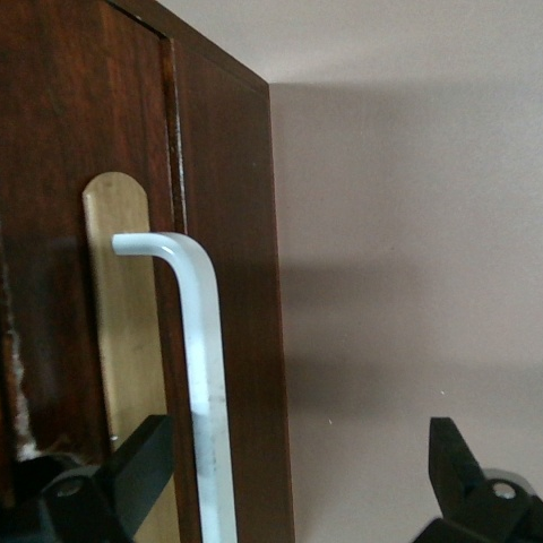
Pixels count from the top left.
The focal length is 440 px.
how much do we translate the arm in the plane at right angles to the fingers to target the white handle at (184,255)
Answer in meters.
0.035 left / 0.071 up
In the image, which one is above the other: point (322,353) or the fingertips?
point (322,353)
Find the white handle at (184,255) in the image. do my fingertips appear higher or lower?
lower
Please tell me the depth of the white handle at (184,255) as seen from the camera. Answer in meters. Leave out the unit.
0.139
